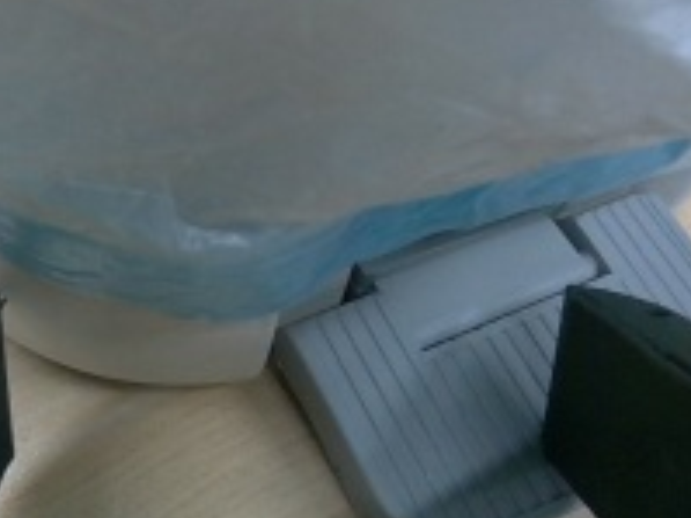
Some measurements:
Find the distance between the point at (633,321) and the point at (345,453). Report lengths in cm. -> approx 4.3 centimeters
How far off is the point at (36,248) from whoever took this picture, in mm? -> About 74 millimeters from the camera.
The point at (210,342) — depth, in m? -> Looks like 0.101 meters.
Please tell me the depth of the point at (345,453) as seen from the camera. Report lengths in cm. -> It's roughly 10.9 centimeters from the lens.
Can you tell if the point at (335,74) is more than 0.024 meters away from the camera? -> Yep.
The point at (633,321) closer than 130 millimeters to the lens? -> Yep.
